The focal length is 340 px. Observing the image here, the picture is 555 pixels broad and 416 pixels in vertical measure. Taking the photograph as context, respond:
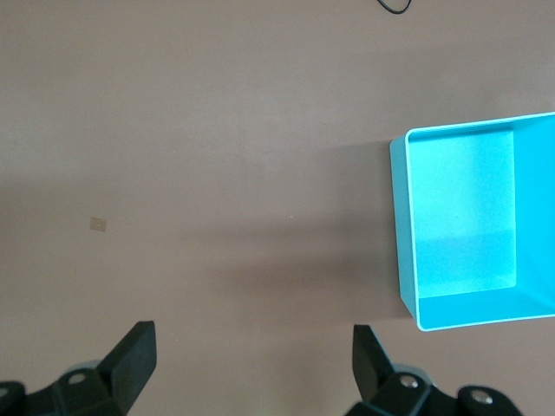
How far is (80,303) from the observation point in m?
0.631

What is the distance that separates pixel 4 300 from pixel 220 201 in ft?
1.489

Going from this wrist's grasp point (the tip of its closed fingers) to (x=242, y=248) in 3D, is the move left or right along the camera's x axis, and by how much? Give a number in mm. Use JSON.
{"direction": "left", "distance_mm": 58}

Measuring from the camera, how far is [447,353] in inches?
25.47

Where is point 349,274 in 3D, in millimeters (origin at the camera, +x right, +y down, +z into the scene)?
(129, 121, 626)

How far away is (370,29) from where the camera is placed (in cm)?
57.2

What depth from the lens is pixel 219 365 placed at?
2.124 ft

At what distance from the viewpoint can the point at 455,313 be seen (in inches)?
22.54

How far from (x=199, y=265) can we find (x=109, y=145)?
269 millimetres

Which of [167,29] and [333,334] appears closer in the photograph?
[167,29]

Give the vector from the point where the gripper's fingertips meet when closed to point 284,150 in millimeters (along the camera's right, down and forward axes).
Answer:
(20, -165, 433)

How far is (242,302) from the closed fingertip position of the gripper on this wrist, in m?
0.486

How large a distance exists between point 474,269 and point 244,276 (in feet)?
1.422

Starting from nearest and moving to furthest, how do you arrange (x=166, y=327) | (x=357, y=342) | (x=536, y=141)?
(x=357, y=342), (x=536, y=141), (x=166, y=327)

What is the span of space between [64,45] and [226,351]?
0.622 metres

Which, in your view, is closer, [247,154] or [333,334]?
[247,154]

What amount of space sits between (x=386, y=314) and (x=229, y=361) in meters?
0.315

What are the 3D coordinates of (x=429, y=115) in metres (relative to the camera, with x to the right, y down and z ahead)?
(0.265, -0.166, 0.590)

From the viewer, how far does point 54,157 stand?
1.955ft

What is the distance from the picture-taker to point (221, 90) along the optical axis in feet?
1.913

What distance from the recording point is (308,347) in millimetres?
644

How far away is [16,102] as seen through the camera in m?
0.584

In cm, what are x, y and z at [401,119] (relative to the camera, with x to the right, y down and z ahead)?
(21.4, -16.0, 59.1)

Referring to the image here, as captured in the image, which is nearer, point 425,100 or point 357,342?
point 357,342

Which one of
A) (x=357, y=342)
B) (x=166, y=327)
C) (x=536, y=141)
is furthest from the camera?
(x=166, y=327)

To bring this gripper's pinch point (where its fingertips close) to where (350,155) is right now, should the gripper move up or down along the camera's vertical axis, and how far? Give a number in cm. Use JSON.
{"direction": "up", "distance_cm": 15.6}

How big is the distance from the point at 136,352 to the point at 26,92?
65.0 cm
